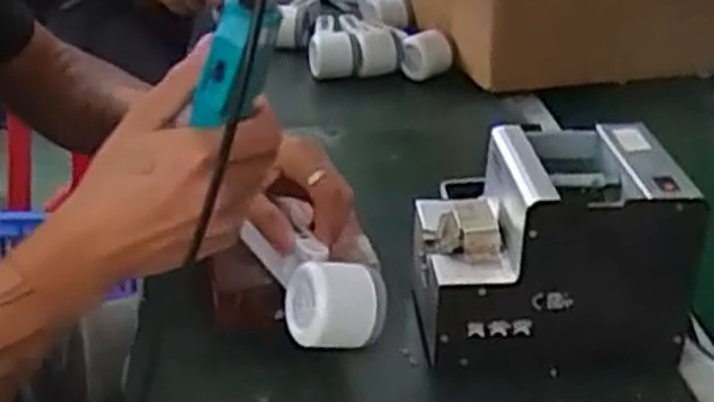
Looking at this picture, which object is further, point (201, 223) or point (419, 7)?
point (419, 7)

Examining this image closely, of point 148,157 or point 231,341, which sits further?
point 231,341

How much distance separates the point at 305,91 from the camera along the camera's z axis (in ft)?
3.880

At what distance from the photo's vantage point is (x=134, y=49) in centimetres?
149.8

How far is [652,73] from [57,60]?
0.787 meters

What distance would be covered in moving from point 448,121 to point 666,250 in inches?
21.27

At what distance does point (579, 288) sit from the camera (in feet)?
2.231

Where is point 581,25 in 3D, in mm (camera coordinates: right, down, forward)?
(284, -222, 1217)

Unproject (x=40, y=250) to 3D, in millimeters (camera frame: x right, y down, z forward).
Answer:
(-180, 28, 537)

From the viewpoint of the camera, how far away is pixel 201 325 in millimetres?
718

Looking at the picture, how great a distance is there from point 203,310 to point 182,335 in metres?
0.026

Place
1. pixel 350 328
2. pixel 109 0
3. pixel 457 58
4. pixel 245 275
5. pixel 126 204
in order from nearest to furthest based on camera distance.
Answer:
pixel 126 204 → pixel 350 328 → pixel 245 275 → pixel 457 58 → pixel 109 0

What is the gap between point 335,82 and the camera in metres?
1.192

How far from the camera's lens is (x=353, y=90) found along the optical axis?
1189 mm

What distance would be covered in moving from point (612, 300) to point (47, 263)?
0.385 meters

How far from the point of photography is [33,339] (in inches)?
20.92

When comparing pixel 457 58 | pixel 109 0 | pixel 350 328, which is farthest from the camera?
pixel 109 0

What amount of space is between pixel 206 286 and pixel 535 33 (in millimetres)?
665

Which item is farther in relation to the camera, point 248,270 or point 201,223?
point 248,270

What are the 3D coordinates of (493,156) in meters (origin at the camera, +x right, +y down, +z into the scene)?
(0.105, -0.035, 0.746)

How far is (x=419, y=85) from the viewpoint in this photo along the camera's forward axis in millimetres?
1200

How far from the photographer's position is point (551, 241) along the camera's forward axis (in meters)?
0.662
